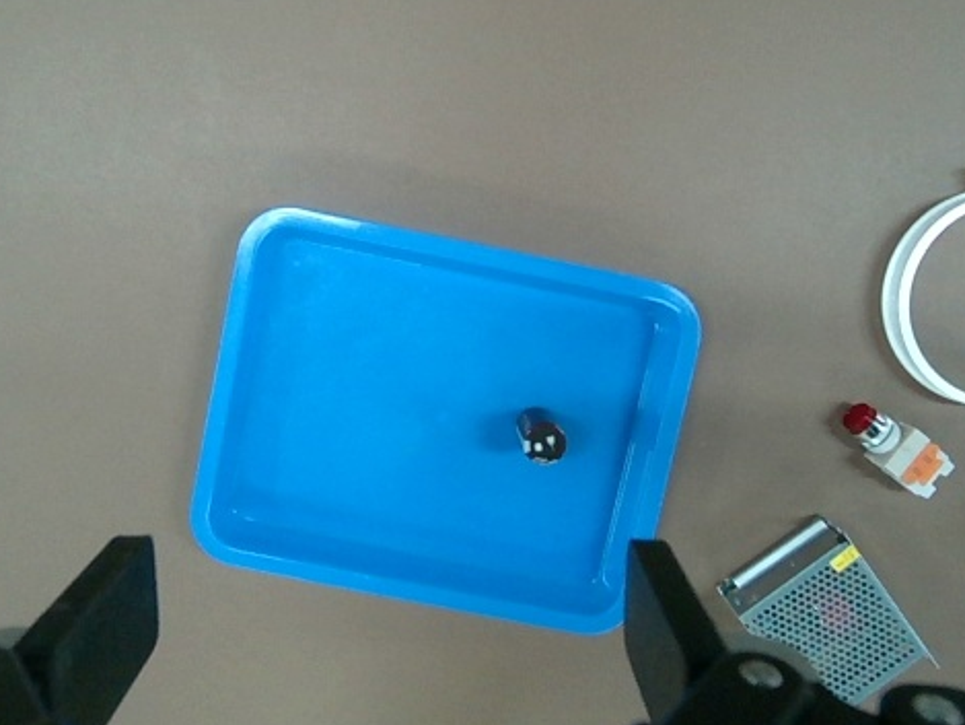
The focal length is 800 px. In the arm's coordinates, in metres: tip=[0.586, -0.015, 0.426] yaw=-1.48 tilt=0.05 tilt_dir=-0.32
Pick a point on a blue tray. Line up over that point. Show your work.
Blue tray: at (385, 351)
Spot straight below the gripper: (417, 342)
Offset right in the picture ≈ -0.024 m
Offset up in the picture ≈ -0.007 m
Picture right, in the arm's axes = (cos(yaw), sin(yaw)) = (cos(-1.48), sin(-1.48)) = (0.091, -0.996)
Picture up, in the arm's axes = (-sin(yaw), cos(yaw)) = (0.996, 0.091)
Move = offset right · picture right + offset up · picture up = -0.024 · (0.091, -0.996) + (-0.007) · (0.996, 0.091) = (-0.009, 0.023) m
Target = tip + move = (0.586, -0.015) + (-0.009, 0.023) = (0.577, 0.008) m
Length of the move = √((-0.009)² + 0.023²) = 0.025 m
Already lined up (within 0.02 m)? 0.025 ≥ 0.02, so no
